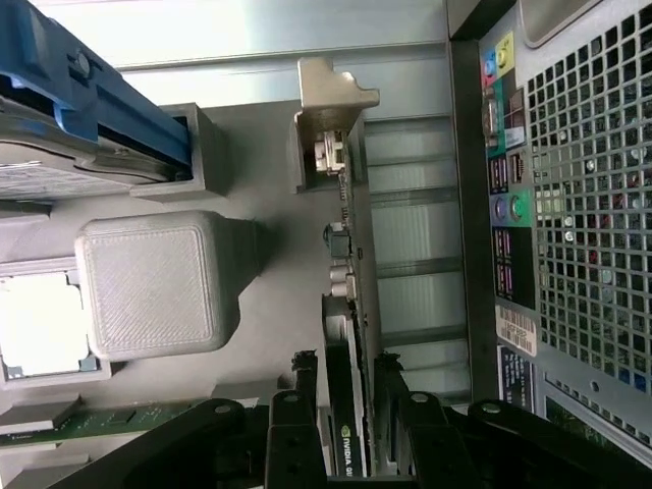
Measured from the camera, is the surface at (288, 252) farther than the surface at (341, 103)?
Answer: yes
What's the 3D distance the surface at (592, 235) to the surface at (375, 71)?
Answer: about 13.8 centimetres
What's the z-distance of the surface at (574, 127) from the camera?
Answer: about 14.1 centimetres
